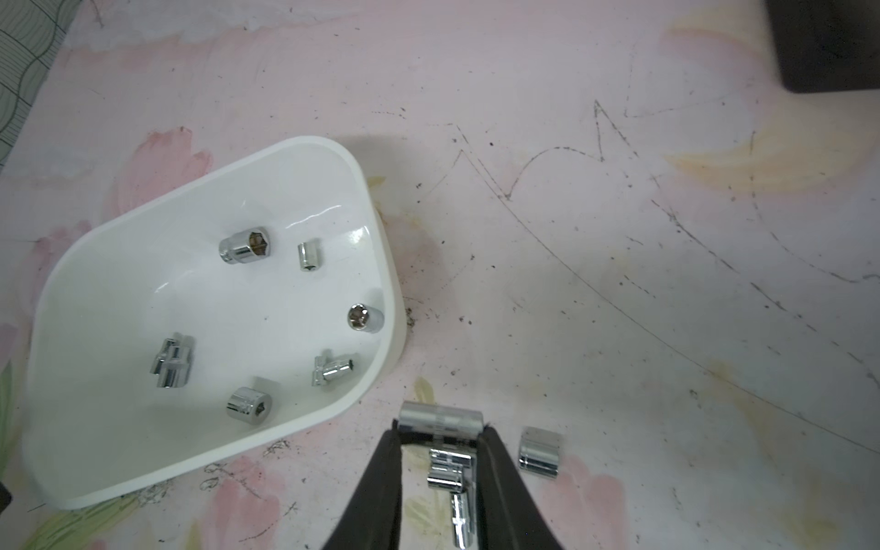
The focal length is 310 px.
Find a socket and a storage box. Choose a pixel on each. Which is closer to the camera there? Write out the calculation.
Socket: pixel (441, 417), depth ≈ 9.3 cm
Storage box: pixel (119, 286), depth ≈ 24.5 cm
Compare the depths: 9.3 < 24.5
Closer to the camera: socket
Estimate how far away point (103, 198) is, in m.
0.321
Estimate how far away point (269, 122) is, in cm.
30.2
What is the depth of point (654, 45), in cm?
24.2
